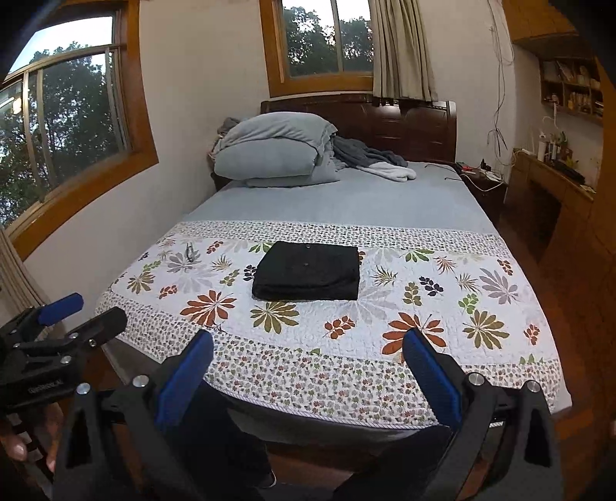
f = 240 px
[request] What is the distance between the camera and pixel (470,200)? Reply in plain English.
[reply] I'd say 1.20 m.
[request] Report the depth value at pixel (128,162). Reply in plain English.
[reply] I'd say 1.28 m.
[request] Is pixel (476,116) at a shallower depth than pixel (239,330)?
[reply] no
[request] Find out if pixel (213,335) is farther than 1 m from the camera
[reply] no
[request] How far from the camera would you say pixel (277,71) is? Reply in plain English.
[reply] Roughly 1.83 m from the viewpoint.
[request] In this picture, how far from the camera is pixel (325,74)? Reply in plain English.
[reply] It's about 1.78 m away.
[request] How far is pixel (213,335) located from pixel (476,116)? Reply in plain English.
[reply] Around 2.63 m.
